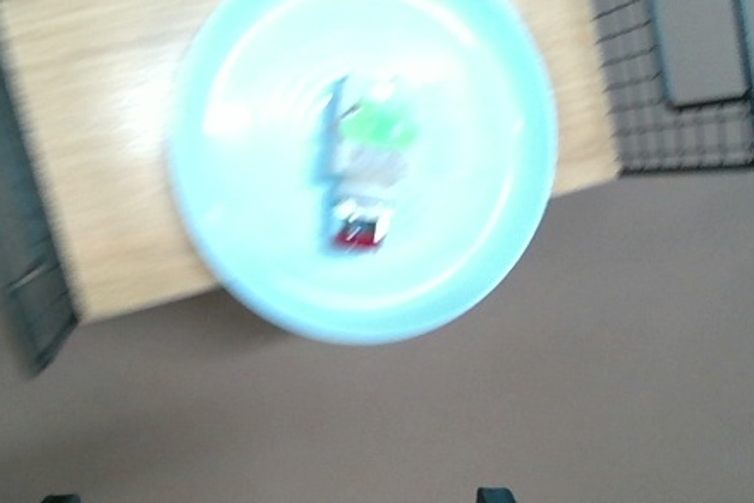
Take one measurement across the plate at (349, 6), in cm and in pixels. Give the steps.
Physical size ≈ 18.6 cm
Edges: (170, 140), (555, 140)
Size in the image = 555 - 170 = 385 px
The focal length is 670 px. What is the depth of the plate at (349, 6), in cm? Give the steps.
Depth = focal length · physical size / size in the image = 670 · 18.6 / 385 = 32.4 cm
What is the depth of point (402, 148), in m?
0.307
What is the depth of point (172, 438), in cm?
48.7
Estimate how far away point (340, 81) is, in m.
0.314
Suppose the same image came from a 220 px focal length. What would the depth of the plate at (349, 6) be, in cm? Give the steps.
Depth = focal length · physical size / size in the image = 220 · 18.6 / 385 = 10.6 cm
